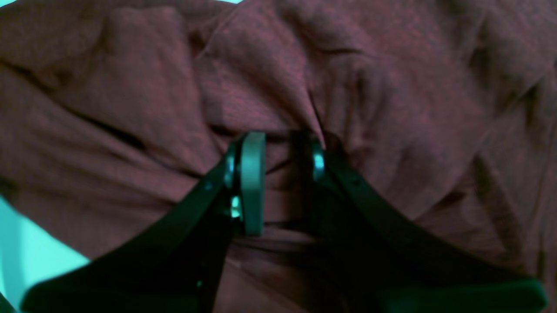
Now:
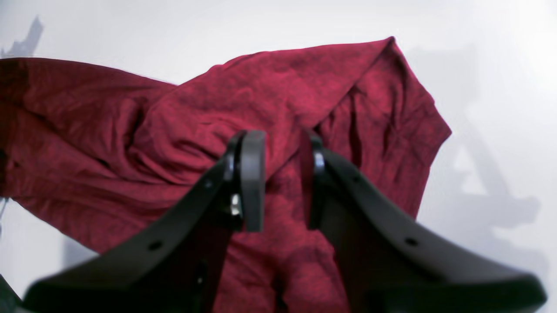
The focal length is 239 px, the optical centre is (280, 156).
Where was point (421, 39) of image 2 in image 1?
out of view
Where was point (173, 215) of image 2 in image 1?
on the gripper
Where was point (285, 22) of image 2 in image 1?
out of view
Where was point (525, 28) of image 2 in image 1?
out of view
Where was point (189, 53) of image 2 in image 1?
out of view
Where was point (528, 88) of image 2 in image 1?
out of view
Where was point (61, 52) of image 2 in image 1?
out of view
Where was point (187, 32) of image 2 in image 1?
out of view
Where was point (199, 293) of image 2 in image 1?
on the gripper
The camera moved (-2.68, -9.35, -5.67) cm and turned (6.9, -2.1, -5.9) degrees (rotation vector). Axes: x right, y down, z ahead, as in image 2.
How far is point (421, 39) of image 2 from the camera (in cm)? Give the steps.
Match in image 1: out of view, so can't triangulate
Estimated depth ≈ 16.6 cm
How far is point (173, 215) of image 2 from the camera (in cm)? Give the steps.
Match in image 1: it moves with the camera, so can't triangulate
Estimated depth ≈ 6.8 cm
